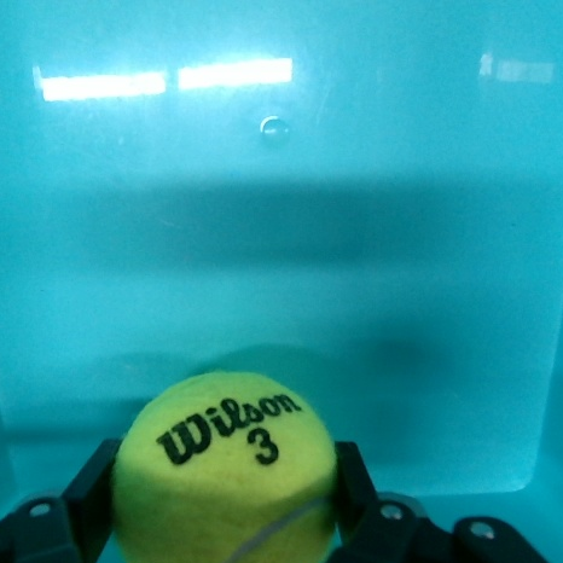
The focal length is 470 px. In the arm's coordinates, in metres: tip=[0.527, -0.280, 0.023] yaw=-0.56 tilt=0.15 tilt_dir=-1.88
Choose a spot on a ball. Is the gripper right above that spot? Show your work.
Ball: at (225, 477)
Where the gripper would land: (234, 426)
Gap right in the image ≈ -0.001 m
Gap up in the image ≈ 0.026 m (as if seen from straight overhead; perspective puts the point's pixel below the landing spot)
Image right, in the arm's axes = (cos(yaw), sin(yaw)) = (cos(-0.56), sin(-0.56)) = (0.847, -0.531)
Image up, in the arm's axes = (-sin(yaw), cos(yaw)) = (0.531, 0.847)
Move = gap right × image right + gap up × image up = -0.001 × (0.847, -0.531) + 0.026 × (0.531, 0.847) = (0.013, 0.023) m
Target = tip + move = (0.527, -0.280) + (0.013, 0.023) = (0.540, -0.257) m
Distance to move = √(0.013² + 0.023²) = 0.026 m
Lined up (within 0.02 m)? 0.026 ≥ 0.02, so no
